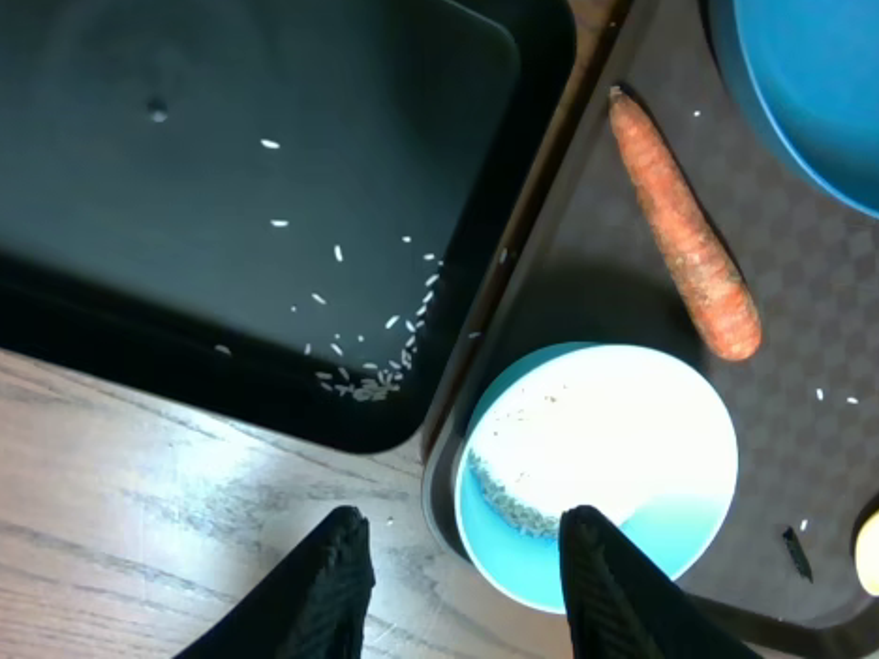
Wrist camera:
### After a pan to centre the black tray near x=861, y=282 that goes twice as far as needed, on which side of centre does the black tray near x=861, y=282 end up, left or right?
left

### Panning which way, left or right, would carry the black tray near x=861, y=282 out of view before it ever reaches the centre?
left

